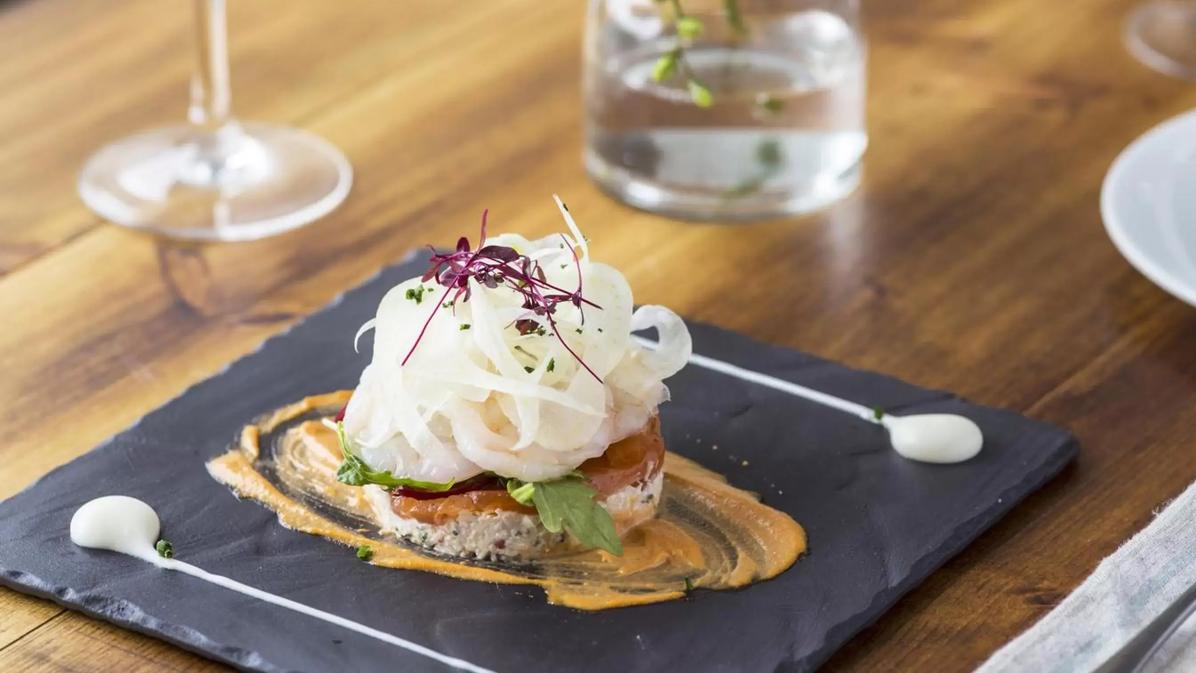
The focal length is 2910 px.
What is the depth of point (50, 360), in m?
0.702
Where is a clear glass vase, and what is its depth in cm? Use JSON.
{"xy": [746, 81], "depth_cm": 75.1}
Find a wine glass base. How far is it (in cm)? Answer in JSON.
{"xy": [215, 182], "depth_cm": 78.3}
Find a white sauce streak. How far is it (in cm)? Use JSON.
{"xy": [902, 429], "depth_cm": 64.9}
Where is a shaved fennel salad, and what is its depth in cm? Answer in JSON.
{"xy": [510, 377], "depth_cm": 60.5}
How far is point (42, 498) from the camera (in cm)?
63.3
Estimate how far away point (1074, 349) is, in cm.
70.2
